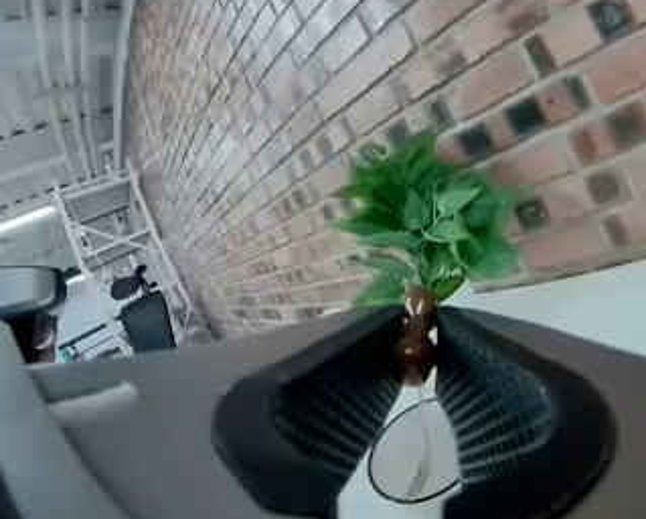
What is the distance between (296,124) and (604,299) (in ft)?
2.001

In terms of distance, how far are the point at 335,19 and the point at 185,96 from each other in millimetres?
813

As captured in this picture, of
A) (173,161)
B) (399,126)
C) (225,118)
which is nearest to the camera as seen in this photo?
(399,126)

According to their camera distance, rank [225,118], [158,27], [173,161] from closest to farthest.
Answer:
1. [225,118]
2. [158,27]
3. [173,161]

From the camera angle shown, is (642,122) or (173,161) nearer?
(642,122)

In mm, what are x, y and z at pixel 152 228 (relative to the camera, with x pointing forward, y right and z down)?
(2386, -1305, -177)

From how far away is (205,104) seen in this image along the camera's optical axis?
906 mm

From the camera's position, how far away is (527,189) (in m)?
0.326

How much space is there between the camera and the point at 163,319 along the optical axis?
6.006 feet

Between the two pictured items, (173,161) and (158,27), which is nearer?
(158,27)

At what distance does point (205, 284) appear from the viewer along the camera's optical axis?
6.267ft

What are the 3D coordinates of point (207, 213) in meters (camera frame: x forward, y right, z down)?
(1.291, -0.474, -0.167)

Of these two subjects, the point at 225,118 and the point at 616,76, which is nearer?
the point at 616,76

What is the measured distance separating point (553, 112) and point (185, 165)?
1.349m

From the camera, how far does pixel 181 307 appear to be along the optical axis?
106.03 inches

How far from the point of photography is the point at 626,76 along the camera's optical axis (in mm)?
170

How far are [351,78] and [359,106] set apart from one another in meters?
0.050

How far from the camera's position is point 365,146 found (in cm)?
49.7

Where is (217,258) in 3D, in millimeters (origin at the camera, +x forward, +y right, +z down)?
(1462, -474, 7)

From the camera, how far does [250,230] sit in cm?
102.4

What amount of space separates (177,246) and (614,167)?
7.484 ft

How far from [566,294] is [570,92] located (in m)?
0.262

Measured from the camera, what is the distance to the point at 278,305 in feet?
3.751
